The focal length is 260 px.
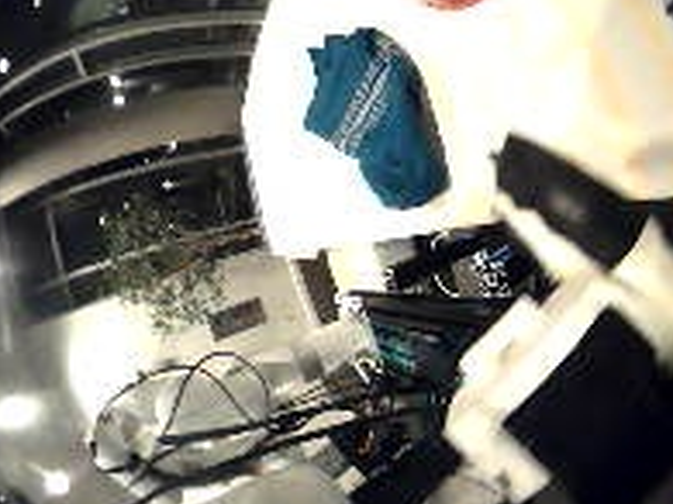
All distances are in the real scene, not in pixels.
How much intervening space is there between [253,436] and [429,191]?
1.661ft

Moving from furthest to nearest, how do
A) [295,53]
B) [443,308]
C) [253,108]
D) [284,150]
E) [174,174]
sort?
[174,174]
[253,108]
[284,150]
[295,53]
[443,308]

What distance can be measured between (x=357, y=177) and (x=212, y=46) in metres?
2.862

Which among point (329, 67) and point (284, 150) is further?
point (284, 150)

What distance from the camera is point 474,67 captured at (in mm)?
248

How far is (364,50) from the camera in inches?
14.17

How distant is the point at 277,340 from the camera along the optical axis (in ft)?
11.291

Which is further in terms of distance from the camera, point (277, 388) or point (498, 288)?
point (277, 388)

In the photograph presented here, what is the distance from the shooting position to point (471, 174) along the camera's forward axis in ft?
1.011

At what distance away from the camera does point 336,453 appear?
539mm

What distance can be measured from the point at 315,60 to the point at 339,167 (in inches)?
10.64

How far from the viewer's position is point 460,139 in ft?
1.002

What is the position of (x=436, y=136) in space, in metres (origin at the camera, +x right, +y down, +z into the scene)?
(0.139, -0.168, 0.339)

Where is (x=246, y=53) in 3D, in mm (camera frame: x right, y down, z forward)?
(-1070, -2063, 2364)

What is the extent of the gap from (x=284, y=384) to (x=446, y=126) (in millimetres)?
547

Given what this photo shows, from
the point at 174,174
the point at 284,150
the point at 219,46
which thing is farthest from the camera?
the point at 174,174

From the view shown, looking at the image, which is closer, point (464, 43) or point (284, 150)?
point (464, 43)

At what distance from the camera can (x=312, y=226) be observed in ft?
2.964

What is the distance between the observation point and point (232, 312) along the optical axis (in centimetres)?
325.0

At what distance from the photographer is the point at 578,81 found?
0.150 meters

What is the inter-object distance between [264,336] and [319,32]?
3374 millimetres

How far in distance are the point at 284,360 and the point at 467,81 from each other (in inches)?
22.10

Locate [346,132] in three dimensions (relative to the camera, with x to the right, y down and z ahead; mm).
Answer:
(12, -215, 454)
